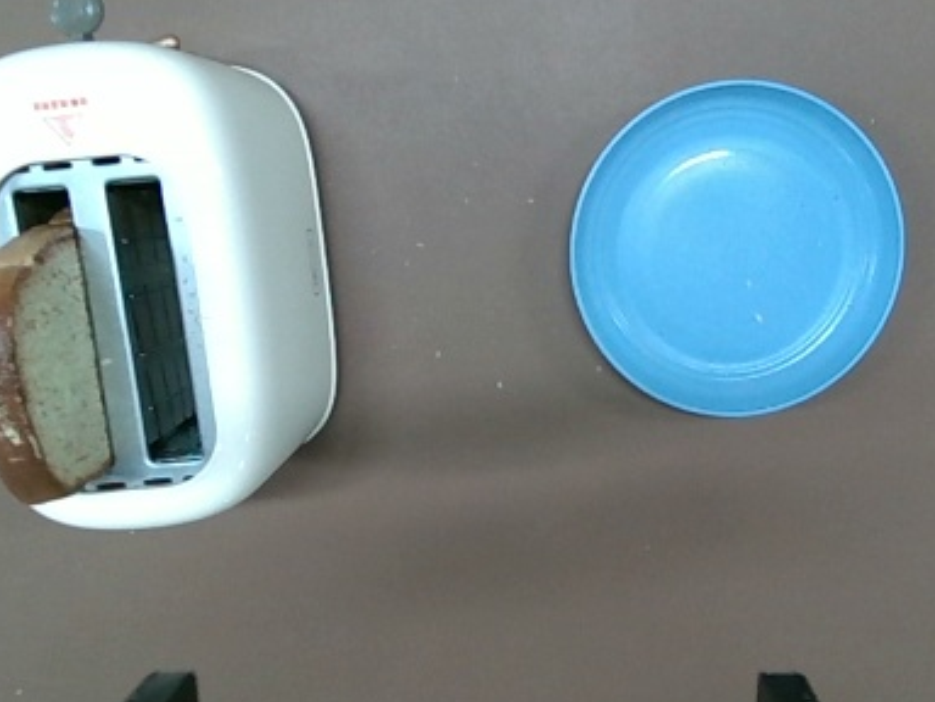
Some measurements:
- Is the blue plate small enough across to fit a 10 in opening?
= yep
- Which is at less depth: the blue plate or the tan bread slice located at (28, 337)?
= tan bread slice
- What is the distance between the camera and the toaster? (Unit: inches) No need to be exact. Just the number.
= 16
